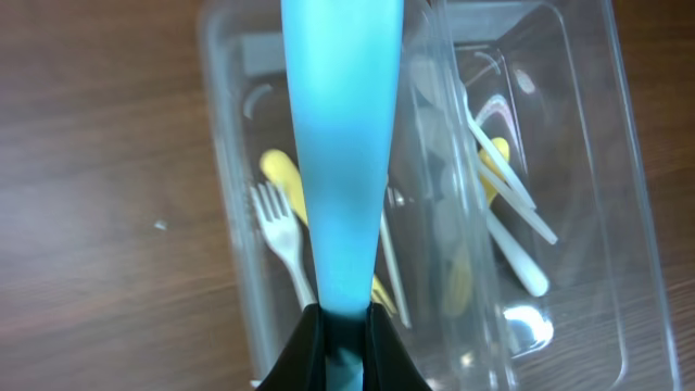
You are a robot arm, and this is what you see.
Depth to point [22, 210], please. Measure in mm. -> Approx. 241 millimeters.
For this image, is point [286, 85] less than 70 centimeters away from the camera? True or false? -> True.
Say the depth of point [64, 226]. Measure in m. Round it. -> Approx. 0.25 meters.
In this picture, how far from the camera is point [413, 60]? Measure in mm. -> Approx. 311 millimeters.
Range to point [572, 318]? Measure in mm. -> Approx. 344 millimeters.
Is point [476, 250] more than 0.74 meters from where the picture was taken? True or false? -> False.
